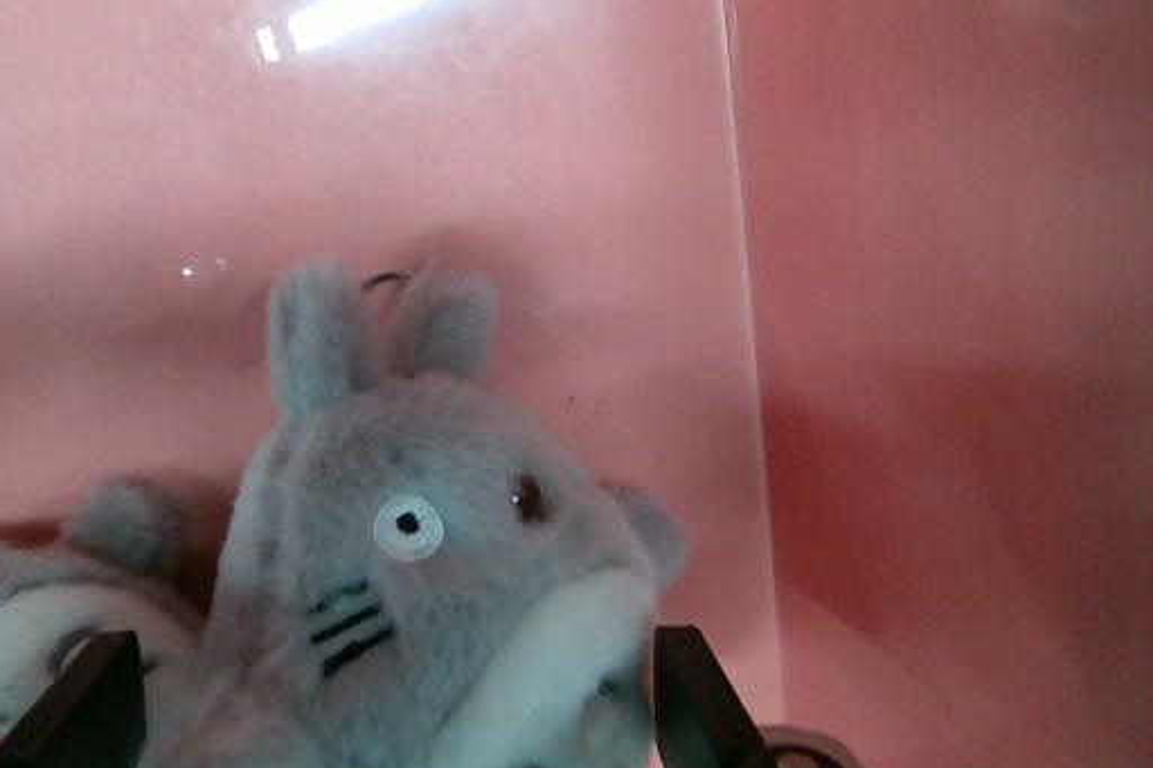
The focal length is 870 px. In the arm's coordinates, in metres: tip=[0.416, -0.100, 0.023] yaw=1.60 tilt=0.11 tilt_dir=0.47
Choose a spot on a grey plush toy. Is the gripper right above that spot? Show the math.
Grey plush toy: at (417, 663)
Spot straight below the gripper: (398, 645)
Offset right in the image ≈ 0.004 m
Offset up in the image ≈ 0.019 m (measured in the arm's xy plane; from this camera angle, the point appears below the landing spot)
Image right, in the arm's axes = (cos(yaw), sin(yaw)) = (cos(1.60), sin(1.60)) = (-0.029, 1.000)
Image up, in the arm's axes = (-sin(yaw), cos(yaw)) = (-1.000, -0.029)
Move = offset right × image right + offset up × image up = 0.004 × (-0.029, 1.000) + 0.019 × (-1.000, -0.029) = (-0.019, 0.003) m
Goal = tip + move = (0.416, -0.100) + (-0.019, 0.003) = (0.397, -0.097) m
Length of the move = √((-0.019)² + 0.003²) = 0.019 m
Lined up (within 0.02 m)? 0.019 < 0.02, so yes
